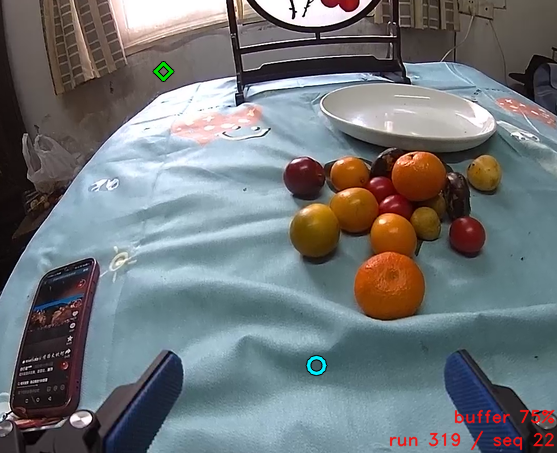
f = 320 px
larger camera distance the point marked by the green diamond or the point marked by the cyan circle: The point marked by the green diamond
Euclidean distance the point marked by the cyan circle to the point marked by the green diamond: 134.1 cm
